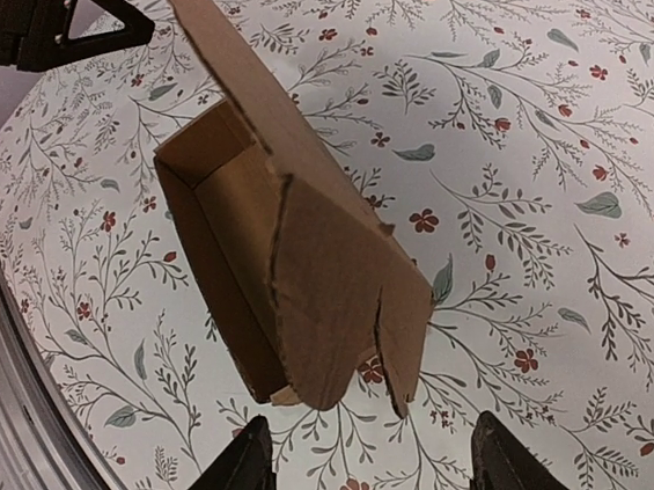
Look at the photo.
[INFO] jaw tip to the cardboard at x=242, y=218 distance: 19.9 cm
